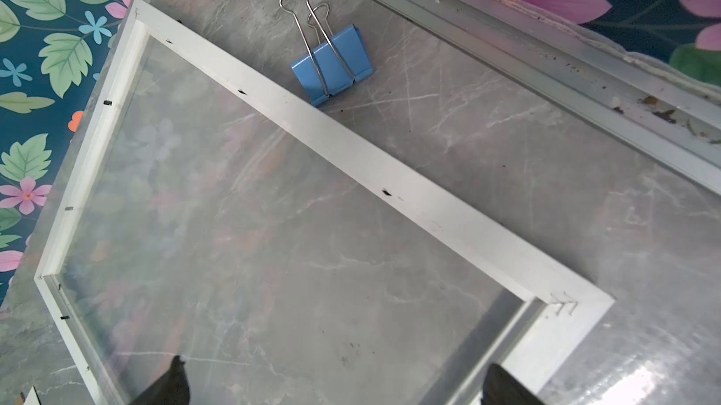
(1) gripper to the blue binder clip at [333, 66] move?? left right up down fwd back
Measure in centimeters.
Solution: 0.3 cm to the right, 8.0 cm up, 16.5 cm forward
